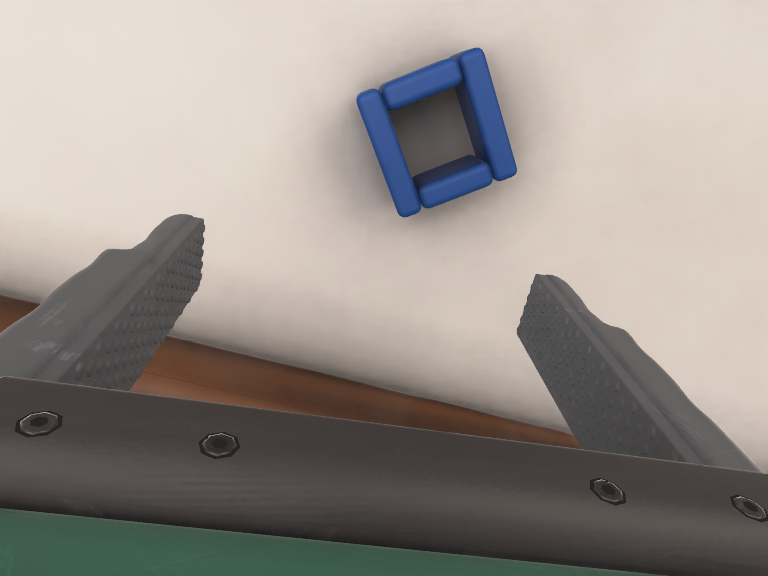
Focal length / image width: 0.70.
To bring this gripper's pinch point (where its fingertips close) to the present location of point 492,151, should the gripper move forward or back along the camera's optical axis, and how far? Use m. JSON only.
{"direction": "forward", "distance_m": 0.023}

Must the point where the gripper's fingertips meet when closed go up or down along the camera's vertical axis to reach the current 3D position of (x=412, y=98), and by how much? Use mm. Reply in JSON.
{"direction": "up", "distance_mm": 67}

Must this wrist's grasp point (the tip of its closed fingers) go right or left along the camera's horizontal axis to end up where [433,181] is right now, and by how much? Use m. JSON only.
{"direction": "right", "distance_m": 0.024}

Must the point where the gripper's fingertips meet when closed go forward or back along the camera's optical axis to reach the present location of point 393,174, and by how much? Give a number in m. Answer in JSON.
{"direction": "forward", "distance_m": 0.024}

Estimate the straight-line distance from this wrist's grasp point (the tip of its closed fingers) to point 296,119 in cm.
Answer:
8.7

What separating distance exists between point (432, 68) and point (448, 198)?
0.048 metres

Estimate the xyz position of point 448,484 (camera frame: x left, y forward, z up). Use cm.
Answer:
(-0.8, 6.8, -2.4)

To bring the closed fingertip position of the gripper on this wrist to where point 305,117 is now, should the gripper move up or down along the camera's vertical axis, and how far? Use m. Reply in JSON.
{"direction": "up", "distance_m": 0.069}

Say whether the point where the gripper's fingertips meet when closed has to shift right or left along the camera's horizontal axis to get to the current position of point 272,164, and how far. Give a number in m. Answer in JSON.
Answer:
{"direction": "left", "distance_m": 0.043}

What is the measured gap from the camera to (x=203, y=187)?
237 millimetres

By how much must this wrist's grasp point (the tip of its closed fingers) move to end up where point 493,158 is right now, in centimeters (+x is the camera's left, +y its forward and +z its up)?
(-4.7, 2.4, 4.7)

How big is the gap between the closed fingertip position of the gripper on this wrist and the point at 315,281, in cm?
7.4

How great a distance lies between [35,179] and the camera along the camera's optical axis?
0.232 meters

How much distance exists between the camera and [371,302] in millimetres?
260

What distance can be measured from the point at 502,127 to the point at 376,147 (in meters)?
0.048

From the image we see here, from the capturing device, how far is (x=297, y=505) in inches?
2.36

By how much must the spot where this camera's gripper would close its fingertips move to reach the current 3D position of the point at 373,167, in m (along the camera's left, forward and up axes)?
(0.000, 0.052, 0.049)

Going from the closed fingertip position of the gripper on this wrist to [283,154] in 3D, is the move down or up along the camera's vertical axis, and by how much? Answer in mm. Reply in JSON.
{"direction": "up", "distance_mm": 54}

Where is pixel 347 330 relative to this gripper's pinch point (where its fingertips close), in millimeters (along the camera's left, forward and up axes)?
(13, 79, -24)

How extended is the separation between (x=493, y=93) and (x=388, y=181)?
50 mm
